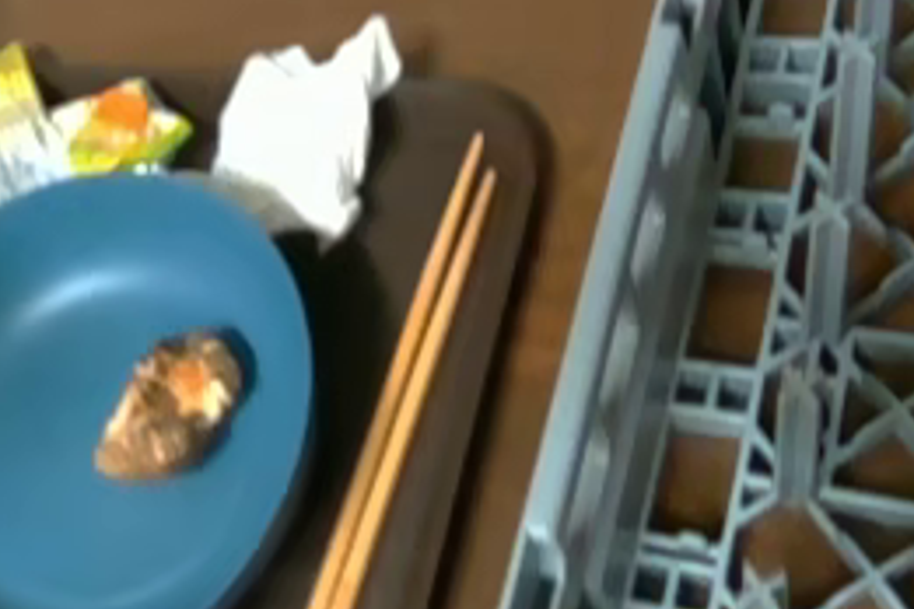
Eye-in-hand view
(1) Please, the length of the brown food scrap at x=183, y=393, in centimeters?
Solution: Roughly 5.9 cm.
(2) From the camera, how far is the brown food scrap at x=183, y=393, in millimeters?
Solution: Somewhere near 424 mm.
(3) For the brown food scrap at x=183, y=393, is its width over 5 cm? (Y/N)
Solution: N
